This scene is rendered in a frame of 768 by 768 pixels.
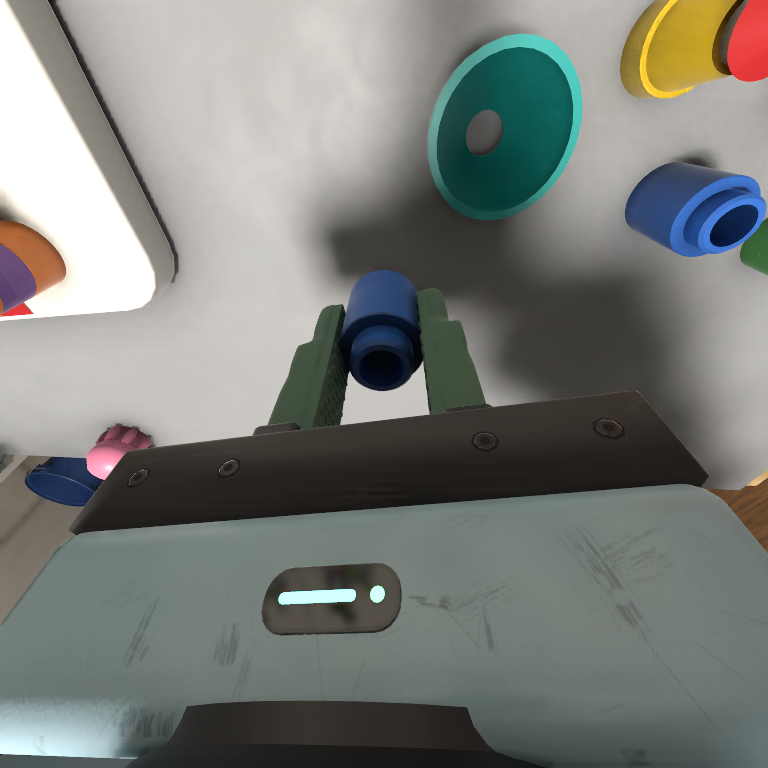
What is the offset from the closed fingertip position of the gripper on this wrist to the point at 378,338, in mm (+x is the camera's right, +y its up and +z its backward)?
(-2, -15, 35)

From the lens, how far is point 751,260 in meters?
0.191

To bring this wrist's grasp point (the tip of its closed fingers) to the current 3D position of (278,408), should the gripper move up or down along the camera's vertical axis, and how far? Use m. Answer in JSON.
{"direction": "down", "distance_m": 0.038}

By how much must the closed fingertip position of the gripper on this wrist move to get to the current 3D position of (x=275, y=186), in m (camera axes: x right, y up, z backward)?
(-0.058, 0.077, -0.029)

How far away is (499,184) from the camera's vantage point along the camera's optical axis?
0.491 ft

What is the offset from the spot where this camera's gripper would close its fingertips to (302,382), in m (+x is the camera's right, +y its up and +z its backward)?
(-0.026, -0.030, 0.045)

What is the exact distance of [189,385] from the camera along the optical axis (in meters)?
0.274

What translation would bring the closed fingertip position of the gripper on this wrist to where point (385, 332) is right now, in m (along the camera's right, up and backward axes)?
(0.001, -0.012, 0.032)

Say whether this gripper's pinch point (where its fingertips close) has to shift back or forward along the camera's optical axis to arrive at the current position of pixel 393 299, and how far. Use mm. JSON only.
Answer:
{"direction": "back", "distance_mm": 22}

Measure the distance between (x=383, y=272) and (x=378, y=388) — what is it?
0.055 meters

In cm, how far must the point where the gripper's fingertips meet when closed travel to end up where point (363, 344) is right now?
3.8

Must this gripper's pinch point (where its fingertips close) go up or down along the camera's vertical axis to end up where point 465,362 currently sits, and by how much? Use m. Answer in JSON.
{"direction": "down", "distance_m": 0.024}

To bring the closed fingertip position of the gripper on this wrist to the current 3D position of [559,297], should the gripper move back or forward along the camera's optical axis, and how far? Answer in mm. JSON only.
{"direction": "forward", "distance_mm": 68}

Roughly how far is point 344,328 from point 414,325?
0.027 meters

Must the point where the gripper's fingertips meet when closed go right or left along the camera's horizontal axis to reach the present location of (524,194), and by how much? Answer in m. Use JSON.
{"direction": "right", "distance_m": 0.061}

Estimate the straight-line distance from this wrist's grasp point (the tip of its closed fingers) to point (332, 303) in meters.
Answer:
0.085

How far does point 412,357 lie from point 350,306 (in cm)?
3.7

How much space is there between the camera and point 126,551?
5.6cm

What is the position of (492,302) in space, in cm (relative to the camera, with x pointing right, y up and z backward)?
(7.2, 5.4, -22.1)

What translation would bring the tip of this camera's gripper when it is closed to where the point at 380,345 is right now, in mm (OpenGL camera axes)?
(-1, -17, 35)
